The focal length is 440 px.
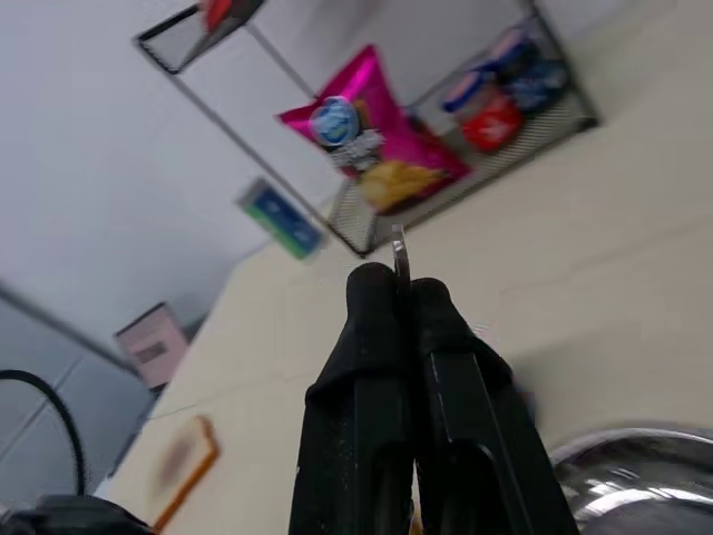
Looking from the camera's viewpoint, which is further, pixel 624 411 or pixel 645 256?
pixel 645 256

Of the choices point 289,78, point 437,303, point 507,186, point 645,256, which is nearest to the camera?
point 437,303

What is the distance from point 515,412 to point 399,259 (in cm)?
4.0

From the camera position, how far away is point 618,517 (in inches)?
7.66

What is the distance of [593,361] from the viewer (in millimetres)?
254

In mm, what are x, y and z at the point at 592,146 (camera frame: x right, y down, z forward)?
(210, -107, 384)

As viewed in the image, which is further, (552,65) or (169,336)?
(169,336)

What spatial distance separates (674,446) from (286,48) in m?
0.633

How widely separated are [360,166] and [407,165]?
0.052 metres

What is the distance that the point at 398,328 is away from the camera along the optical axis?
0.251ft

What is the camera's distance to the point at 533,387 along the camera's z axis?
0.271 meters

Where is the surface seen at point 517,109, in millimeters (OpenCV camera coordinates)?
(175, -169, 467)

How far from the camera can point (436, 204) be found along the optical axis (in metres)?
0.510

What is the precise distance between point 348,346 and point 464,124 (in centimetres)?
45.1

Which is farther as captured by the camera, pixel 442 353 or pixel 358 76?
pixel 358 76

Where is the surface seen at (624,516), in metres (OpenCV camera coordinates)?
(0.120, 0.110, 0.193)

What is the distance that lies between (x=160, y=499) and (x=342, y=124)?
1.553 feet

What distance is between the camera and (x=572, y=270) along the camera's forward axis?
0.309 m

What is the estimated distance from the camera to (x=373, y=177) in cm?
50.3

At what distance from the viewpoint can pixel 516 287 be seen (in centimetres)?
33.7

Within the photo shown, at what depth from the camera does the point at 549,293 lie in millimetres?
309

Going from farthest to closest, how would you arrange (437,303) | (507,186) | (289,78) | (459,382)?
1. (289,78)
2. (507,186)
3. (437,303)
4. (459,382)

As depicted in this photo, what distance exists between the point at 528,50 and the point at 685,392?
1.173 ft
